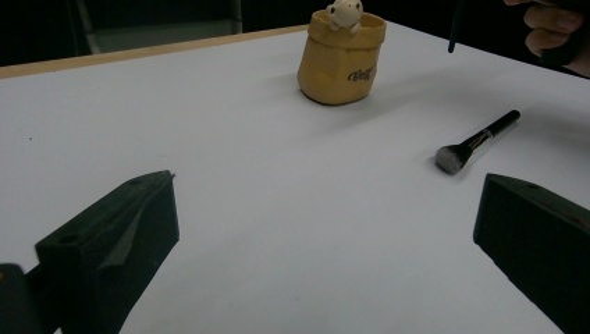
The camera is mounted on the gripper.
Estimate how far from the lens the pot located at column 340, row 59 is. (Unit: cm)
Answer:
28.6 cm.
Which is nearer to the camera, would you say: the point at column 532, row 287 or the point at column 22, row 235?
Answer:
The point at column 532, row 287.
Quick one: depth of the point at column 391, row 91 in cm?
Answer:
36.2 cm.
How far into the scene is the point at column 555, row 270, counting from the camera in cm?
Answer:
6.7 cm.
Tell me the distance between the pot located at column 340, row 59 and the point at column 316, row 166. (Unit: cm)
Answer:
11.5 cm.
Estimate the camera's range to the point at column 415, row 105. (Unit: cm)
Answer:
33.8 cm.
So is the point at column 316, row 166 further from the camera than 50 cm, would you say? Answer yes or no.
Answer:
No.
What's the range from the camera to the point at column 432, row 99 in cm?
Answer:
35.2 cm.
